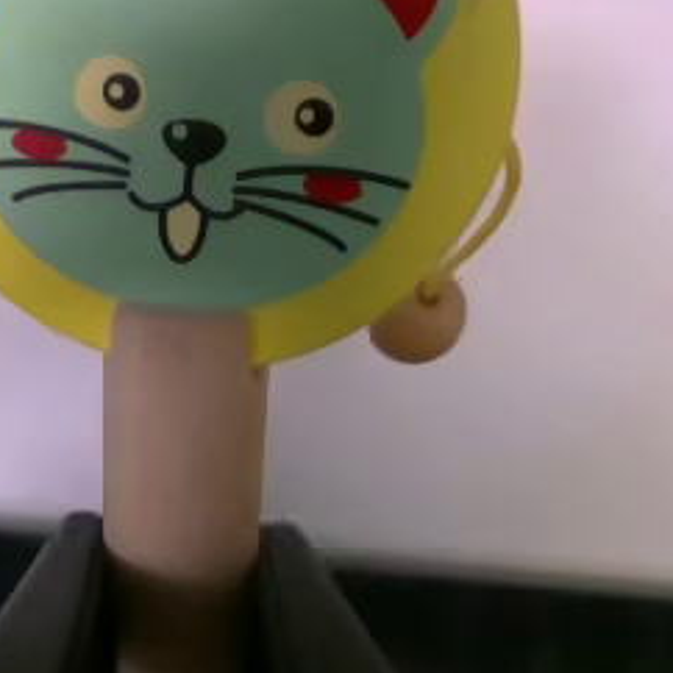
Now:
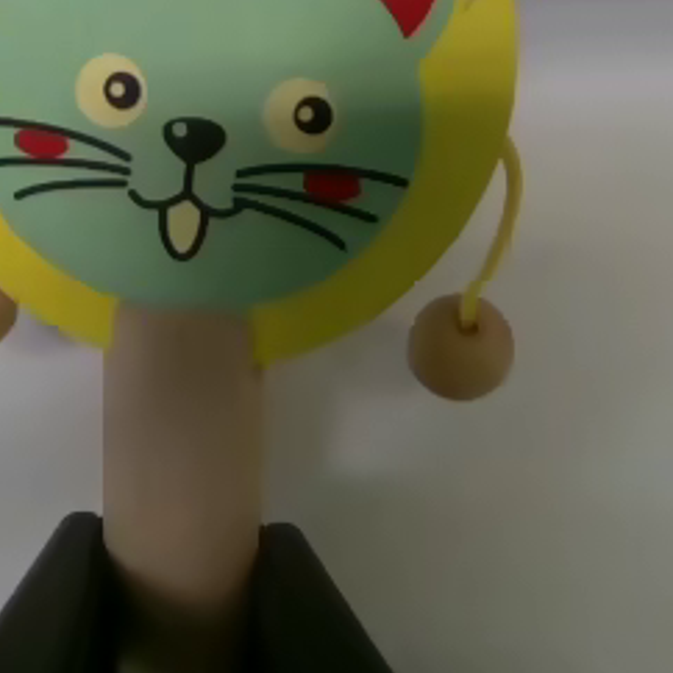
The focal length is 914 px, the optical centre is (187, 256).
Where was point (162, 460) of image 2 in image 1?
moved
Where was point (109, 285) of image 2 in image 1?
moved
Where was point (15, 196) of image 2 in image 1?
moved
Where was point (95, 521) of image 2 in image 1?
on the gripper
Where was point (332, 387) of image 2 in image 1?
hidden
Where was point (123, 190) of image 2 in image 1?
moved
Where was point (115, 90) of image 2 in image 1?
moved
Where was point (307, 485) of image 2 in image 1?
hidden
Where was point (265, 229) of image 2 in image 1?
moved
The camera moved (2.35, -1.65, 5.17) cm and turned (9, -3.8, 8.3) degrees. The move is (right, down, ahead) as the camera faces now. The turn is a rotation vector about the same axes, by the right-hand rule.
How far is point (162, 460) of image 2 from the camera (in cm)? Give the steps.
In image 1: it moved, so can't triangulate
Depth by eye ≈ 8.0 cm
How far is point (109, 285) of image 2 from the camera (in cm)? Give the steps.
In image 1: it moved, so can't triangulate
Depth by eye ≈ 7.8 cm
